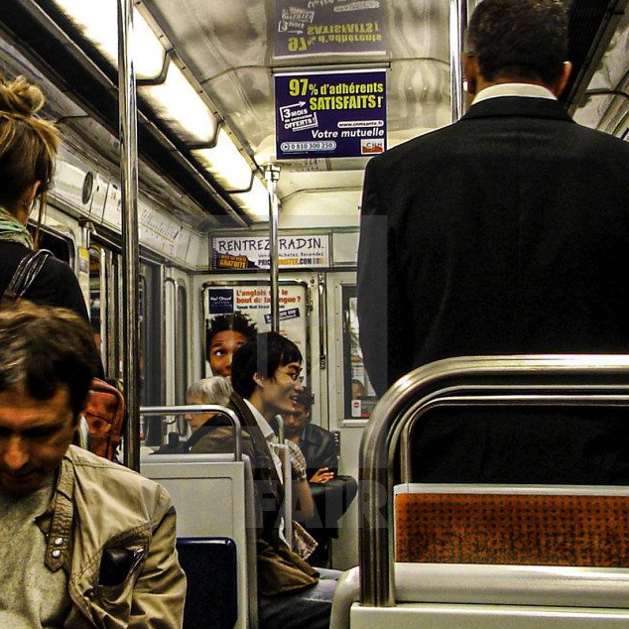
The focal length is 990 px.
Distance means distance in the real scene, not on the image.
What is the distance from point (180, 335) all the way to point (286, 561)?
4907 mm

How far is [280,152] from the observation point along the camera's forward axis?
5341mm

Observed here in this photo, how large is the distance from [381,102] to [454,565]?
4672 millimetres

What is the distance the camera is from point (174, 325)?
7.94 metres

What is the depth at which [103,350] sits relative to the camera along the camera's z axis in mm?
5903

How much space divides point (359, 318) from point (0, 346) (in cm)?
62

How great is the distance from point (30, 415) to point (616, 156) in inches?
40.7

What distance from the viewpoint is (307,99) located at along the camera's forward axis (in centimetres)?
541

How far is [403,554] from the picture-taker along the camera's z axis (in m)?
1.39

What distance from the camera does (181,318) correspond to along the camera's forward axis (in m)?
8.10

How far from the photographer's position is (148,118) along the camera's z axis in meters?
6.19

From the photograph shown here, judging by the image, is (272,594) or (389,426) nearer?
(389,426)

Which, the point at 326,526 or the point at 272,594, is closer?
the point at 272,594

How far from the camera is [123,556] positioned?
155 centimetres

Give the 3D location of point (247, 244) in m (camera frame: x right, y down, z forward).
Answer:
(-0.64, -0.67, 9.42)

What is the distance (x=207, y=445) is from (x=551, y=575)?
276 centimetres

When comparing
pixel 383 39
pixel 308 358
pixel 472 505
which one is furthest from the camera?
pixel 308 358

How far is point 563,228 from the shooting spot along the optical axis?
5.32 feet

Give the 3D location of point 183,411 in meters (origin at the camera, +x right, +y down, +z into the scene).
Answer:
(-0.49, 0.36, 3.64)

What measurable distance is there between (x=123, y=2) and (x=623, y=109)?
383 centimetres

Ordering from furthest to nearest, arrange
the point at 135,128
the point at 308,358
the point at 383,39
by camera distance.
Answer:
the point at 308,358 > the point at 383,39 > the point at 135,128

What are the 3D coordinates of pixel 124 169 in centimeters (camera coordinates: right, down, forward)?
(-47, -36, 244)

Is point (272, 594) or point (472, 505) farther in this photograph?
point (272, 594)
